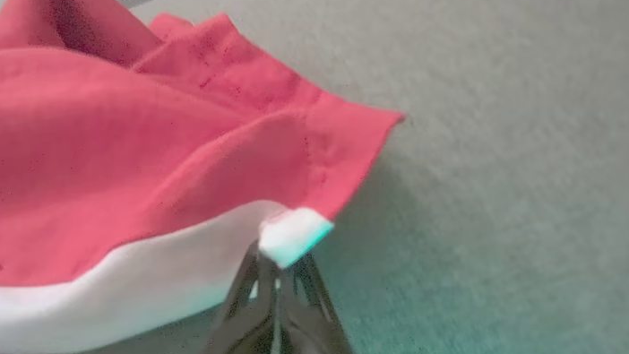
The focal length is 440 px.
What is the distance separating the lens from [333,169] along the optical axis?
0.419 feet

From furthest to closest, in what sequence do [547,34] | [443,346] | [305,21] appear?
[305,21] > [547,34] > [443,346]

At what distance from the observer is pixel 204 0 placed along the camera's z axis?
0.304 m

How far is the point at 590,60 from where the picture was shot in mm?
171

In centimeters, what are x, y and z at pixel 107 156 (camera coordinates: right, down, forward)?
(-6.4, -0.7, 13.2)

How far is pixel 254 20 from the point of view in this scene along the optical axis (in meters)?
0.252

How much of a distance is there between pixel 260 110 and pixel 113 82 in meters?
0.051

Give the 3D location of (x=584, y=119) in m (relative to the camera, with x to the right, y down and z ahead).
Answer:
(0.086, -0.018, 0.151)

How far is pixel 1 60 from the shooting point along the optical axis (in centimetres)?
14.6

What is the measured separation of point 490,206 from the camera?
0.133 metres

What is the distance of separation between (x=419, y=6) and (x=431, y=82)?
66mm

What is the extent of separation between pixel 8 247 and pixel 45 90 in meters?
0.051

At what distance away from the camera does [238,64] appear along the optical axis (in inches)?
6.67

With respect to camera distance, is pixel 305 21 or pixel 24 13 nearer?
pixel 24 13

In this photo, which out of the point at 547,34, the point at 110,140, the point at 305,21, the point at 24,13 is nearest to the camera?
the point at 110,140

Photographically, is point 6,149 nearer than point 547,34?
Yes

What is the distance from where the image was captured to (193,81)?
0.166 metres

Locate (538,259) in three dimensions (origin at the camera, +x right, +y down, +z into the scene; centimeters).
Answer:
(5.9, 2.2, 12.1)

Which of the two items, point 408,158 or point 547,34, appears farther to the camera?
point 547,34

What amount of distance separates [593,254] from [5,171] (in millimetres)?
170

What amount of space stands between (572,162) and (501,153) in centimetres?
1.9

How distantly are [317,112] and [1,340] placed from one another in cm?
11.0

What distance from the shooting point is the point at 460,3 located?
0.219 meters
